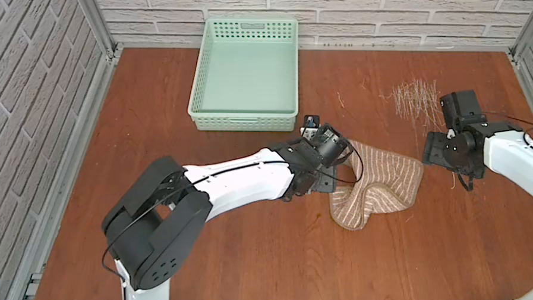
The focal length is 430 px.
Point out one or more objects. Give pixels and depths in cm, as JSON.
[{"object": "mint green plastic basket", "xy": [248, 75], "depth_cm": 117.4}]
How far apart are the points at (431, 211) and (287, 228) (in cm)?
31.4
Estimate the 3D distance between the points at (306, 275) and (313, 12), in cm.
67.0
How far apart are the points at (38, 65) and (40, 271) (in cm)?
42.3
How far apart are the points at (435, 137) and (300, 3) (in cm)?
51.3
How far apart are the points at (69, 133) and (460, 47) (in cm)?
109.2
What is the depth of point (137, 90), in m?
1.14
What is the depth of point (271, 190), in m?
0.62
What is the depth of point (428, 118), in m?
1.08
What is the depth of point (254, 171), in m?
0.59
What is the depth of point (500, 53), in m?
1.24
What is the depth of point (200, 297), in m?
0.82
